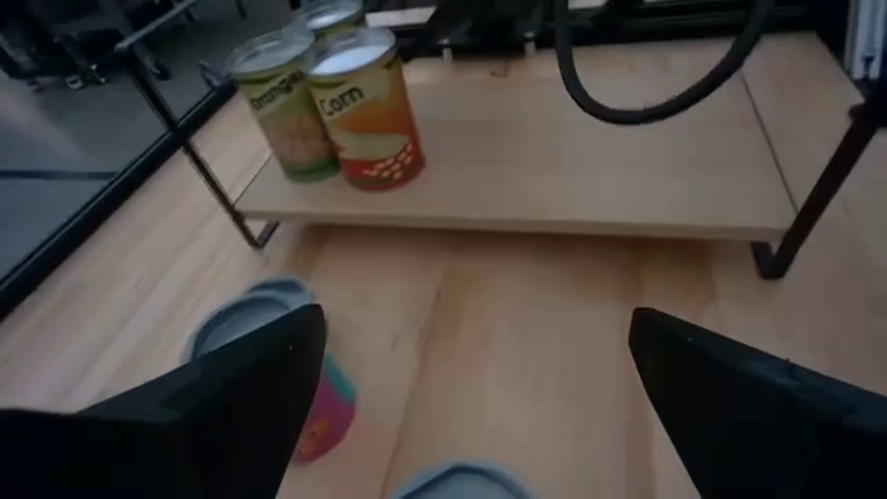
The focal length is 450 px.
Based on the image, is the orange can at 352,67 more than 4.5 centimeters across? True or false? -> true
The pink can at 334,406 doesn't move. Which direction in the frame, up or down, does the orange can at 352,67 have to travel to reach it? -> down
